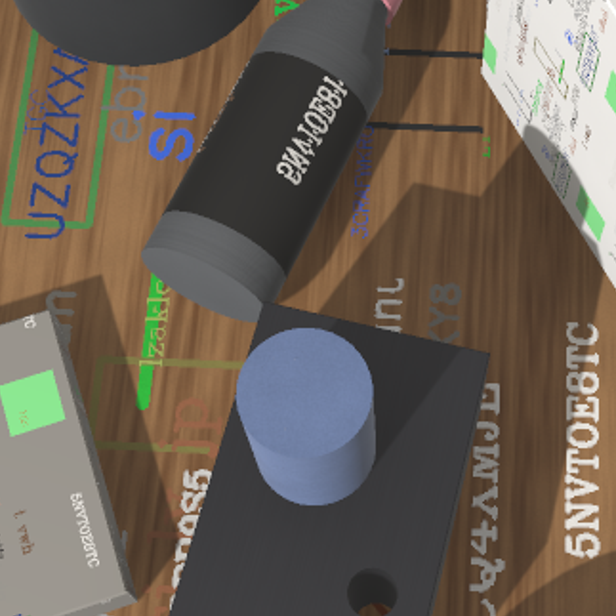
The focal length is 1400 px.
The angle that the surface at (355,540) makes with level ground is 0 degrees.
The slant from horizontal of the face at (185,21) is 90 degrees.
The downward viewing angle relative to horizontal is 68 degrees.
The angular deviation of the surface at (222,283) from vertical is 1 degree.
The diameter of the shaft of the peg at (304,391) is 3.7 cm.
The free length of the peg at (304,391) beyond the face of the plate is 5.4 cm.
